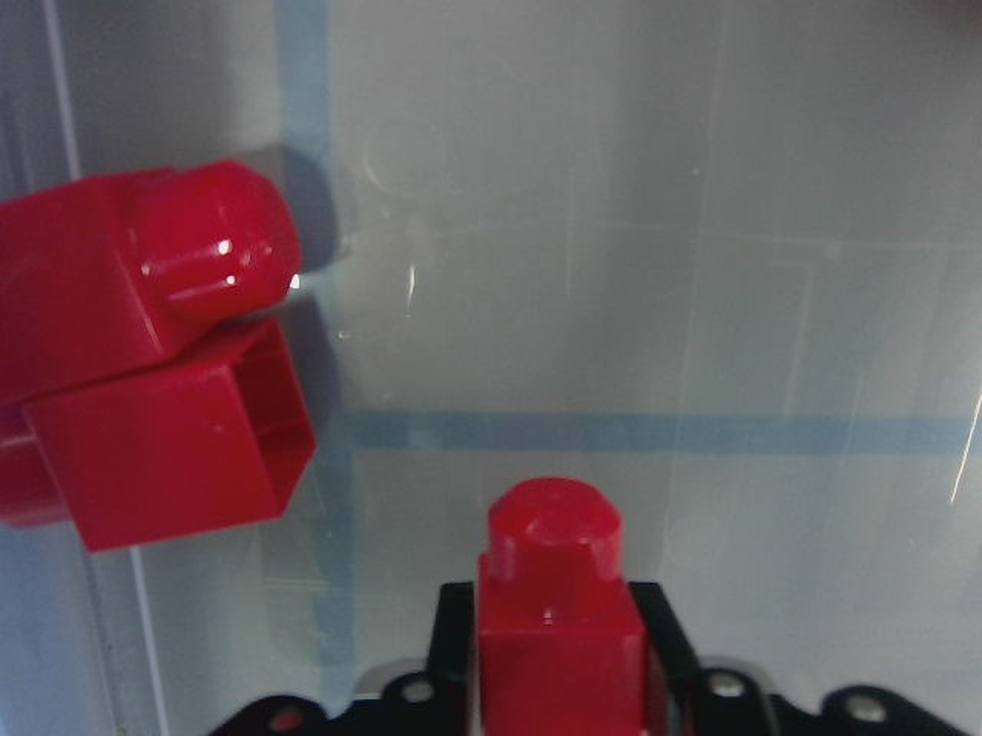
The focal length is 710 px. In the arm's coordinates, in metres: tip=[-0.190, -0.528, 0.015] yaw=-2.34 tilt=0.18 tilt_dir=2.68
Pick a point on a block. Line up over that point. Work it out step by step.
Block: at (551, 615)
Going straight down, the gripper lands at: (550, 625)
Gap right in the image ~ -0.003 m
Gap up in the image ~ 0.017 m
Image right, in the arm's axes = (cos(yaw), sin(yaw)) = (cos(-2.34), sin(-2.34)) = (-0.696, -0.718)
Image up, in the arm's axes = (-sin(yaw), cos(yaw)) = (0.718, -0.696)
Move = gap right * image right + gap up * image up = -0.003 * (-0.696, -0.718) + 0.017 * (0.718, -0.696) = (0.014, -0.010) m
Goal = tip + move = (-0.190, -0.528) + (0.014, -0.010) = (-0.176, -0.538) m
Length of the move = sqrt(0.014**2 + (-0.010)**2) = 0.017 m
Already lined up (within 0.02 m)? 0.017 < 0.02, so yes
